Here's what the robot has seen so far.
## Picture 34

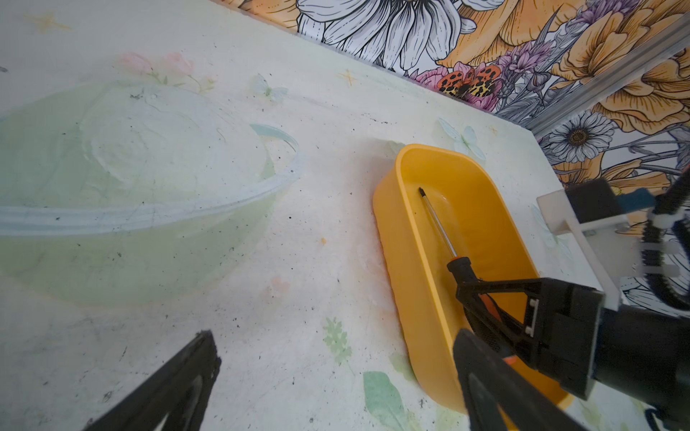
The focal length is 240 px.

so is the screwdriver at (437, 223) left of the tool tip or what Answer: No.
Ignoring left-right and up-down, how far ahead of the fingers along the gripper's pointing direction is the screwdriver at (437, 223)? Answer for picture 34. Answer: About 0.222 m.
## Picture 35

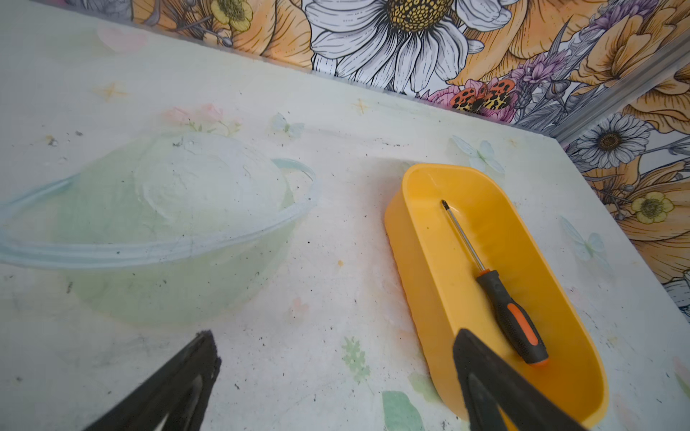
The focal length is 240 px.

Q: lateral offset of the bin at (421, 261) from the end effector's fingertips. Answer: Right by 0.084 m.
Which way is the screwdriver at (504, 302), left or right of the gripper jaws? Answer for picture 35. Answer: Right.
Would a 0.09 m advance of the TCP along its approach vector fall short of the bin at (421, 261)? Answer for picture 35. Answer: Yes.
